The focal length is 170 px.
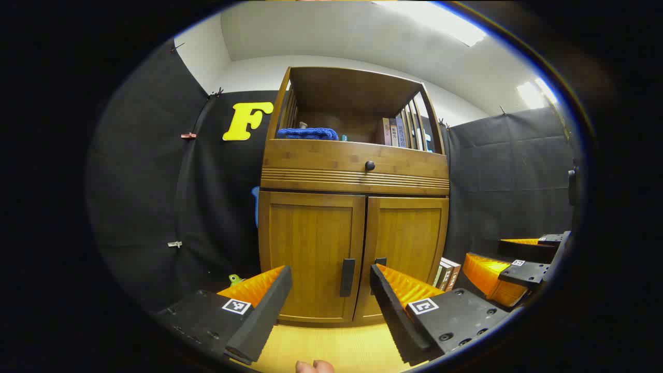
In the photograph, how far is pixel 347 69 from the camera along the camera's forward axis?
51.9cm

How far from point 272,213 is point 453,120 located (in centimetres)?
185.4

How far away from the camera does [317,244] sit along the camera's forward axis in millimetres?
419

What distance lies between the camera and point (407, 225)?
42.8 centimetres

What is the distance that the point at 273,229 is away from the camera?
1.351 ft

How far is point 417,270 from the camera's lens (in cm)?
42.0

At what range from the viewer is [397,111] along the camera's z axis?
2.661 feet

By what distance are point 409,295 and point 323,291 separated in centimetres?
42.9

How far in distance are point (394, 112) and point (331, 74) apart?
0.46 meters

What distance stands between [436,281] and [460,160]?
1.06 m

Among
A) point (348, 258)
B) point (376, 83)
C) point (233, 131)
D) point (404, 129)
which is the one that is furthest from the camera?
point (233, 131)

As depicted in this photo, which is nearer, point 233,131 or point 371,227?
point 371,227

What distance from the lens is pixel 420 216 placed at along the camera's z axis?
431 mm

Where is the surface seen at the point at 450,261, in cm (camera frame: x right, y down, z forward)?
(61.4, 42.3, 60.7)

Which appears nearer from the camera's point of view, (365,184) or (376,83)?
(365,184)

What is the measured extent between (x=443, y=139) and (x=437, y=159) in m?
1.02

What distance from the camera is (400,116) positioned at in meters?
0.82

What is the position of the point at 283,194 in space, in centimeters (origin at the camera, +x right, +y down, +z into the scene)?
(-12.2, 1.5, 41.7)

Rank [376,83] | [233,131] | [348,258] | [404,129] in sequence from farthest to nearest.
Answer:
[233,131] > [404,129] > [376,83] > [348,258]

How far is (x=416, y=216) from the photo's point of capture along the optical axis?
0.43 m

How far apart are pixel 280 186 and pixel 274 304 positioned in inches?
14.05

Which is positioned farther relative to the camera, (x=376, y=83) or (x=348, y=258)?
(x=376, y=83)

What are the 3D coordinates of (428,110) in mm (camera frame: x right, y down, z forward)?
(401, -366, 520)
